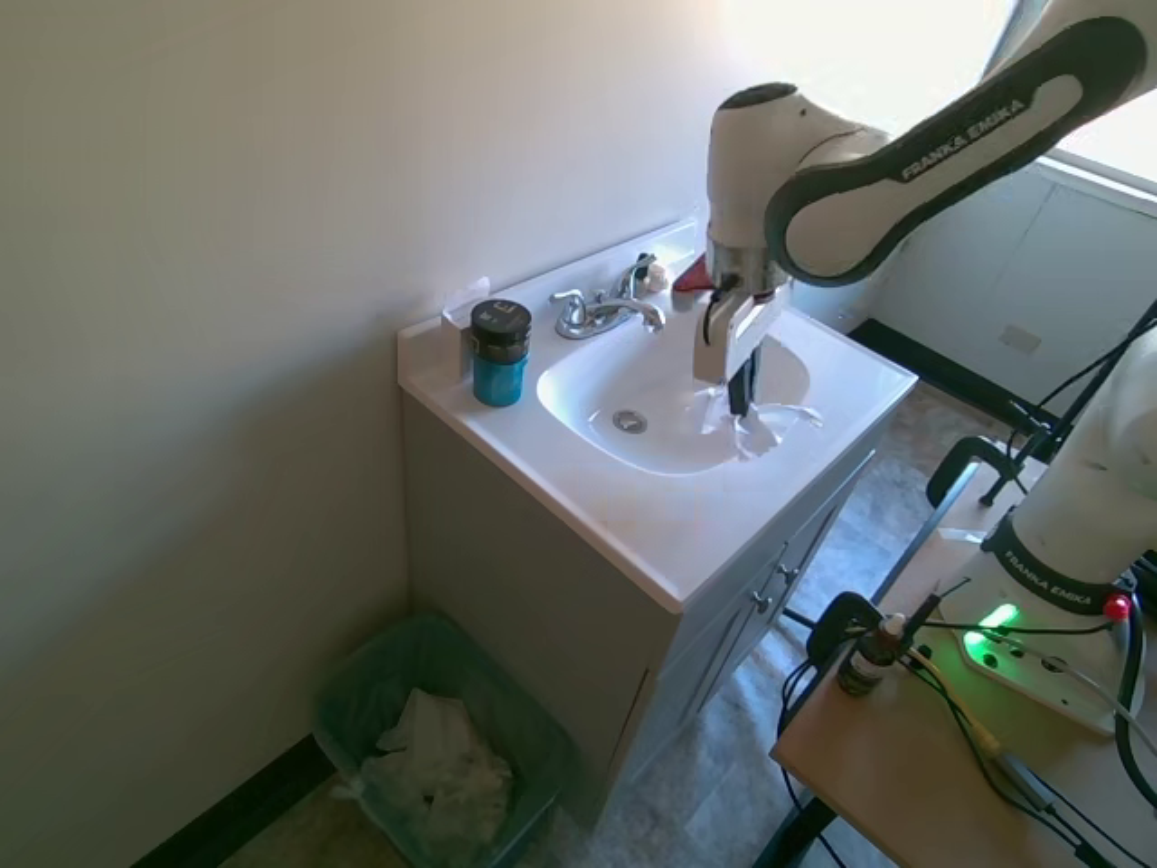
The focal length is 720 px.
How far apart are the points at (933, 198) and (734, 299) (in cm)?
21.6
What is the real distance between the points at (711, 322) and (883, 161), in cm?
20.9
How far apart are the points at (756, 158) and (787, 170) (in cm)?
3.3
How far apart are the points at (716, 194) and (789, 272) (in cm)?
12.0
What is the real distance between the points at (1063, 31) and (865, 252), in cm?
17.6
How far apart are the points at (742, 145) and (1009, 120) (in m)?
0.209
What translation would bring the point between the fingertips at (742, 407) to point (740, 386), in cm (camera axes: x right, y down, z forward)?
-1.1, -2.3, -3.8
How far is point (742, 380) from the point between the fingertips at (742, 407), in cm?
5.5
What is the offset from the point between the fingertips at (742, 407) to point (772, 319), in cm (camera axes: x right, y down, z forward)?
2.2, -9.6, -5.4
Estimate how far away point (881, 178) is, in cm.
52.7
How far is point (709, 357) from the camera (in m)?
0.704
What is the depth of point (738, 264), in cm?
69.2
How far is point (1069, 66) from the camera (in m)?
0.460
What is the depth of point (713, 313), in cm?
68.4
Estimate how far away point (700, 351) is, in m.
0.707
